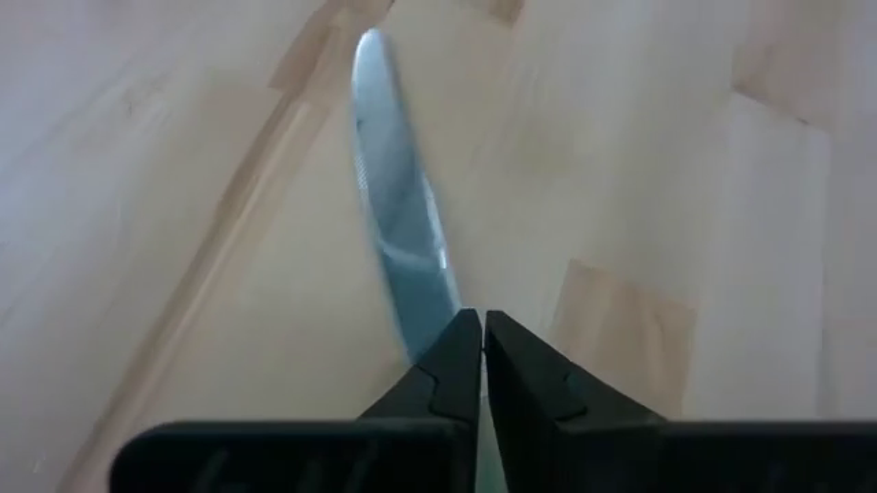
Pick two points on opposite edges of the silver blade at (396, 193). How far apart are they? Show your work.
Actual span: about 2.1 cm
Opposite edges: (363, 203), (429, 185)
Span in pixels = sqrt((429 - 363)^2 + (203 - 185)^2) = 68 px
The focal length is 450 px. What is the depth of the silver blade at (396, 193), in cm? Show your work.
Depth = focal length * actual span / span in pixels = 450 * 2.1 / 68 = 13.9 cm
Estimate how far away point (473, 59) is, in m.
0.16
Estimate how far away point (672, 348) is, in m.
0.13
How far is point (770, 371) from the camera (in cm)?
13.6
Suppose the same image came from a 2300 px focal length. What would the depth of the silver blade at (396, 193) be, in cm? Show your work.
Depth = focal length * actual span / span in pixels = 2300 * 2.1 / 68 = 71.0 cm
